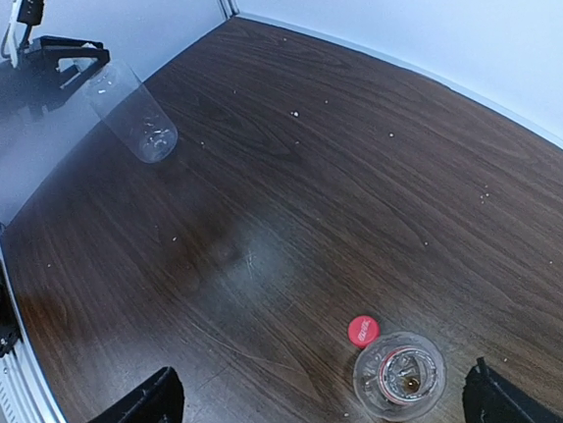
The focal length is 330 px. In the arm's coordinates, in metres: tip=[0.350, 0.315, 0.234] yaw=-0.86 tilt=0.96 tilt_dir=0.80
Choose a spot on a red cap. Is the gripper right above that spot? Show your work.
Red cap: pixel (363, 328)
Going straight down, the gripper lands at: (357, 393)
Error right in the image ≈ 0.008 m
Error up in the image ≈ 0.060 m
Image right, in the arm's axes = (cos(yaw), sin(yaw)) = (cos(-0.86), sin(-0.86)) = (0.652, -0.758)
Image up, in the arm's axes = (-sin(yaw), cos(yaw)) = (0.758, 0.652)
Move = error right × image right + error up × image up = 0.008 × (0.652, -0.758) + 0.060 × (0.758, 0.652) = (0.051, 0.033) m
Goal = tip + move = (0.350, 0.315) + (0.051, 0.033) = (0.401, 0.348) m
Distance to move = √(0.051² + 0.033²) = 0.061 m
Lined up (within 0.02 m)? 0.061 ≥ 0.02, so no
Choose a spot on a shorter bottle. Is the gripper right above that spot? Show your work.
Shorter bottle: pixel (119, 97)
Going straight down, the gripper lands at: (357, 393)
Error right in the image ≈ -0.240 m
Error up in the image ≈ 0.281 m
Image right, in the arm's axes = (cos(yaw), sin(yaw)) = (cos(-0.86), sin(-0.86)) = (0.652, -0.758)
Image up, in the arm's axes = (-sin(yaw), cos(yaw)) = (0.758, 0.652)
Move = error right × image right + error up × image up = -0.240 × (0.652, -0.758) + 0.281 × (0.758, 0.652) = (0.057, 0.365) m
Goal = tip + move = (0.350, 0.315) + (0.057, 0.365) = (0.407, 0.680) m
Distance to move = √(0.057² + 0.365²) = 0.369 m
Lined up (within 0.02 m)? 0.369 ≥ 0.02, so no
